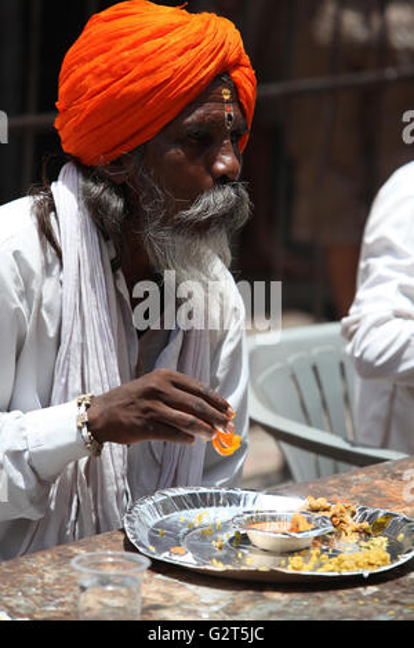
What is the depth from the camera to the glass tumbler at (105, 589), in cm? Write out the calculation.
Opposite edges: (71, 565), (149, 565)
Real size parallel to the image plane ≈ 7.5 cm
Size in the image = 149 − 71 = 78 px
Focal length ≈ 2330 px
Distance = focal length × real size / size in the image = 2330 × 7.5 / 78 = 224.0 cm
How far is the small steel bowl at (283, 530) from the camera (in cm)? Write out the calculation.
Opposite edges: (235, 529), (333, 529)
Real size parallel to the image plane ≈ 10.3 cm
Size in the image = 333 − 235 = 98 px
Distance = focal length × real size / size in the image = 2330 × 10.3 / 98 = 244.9 cm
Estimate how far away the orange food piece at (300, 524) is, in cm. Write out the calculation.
Opposite edges: (290, 524), (311, 524)
Real size parallel to the image plane ≈ 2.3 cm
Size in the image = 311 − 290 = 21 px
Distance = focal length × real size / size in the image = 2330 × 2.3 / 21 = 255.2 cm
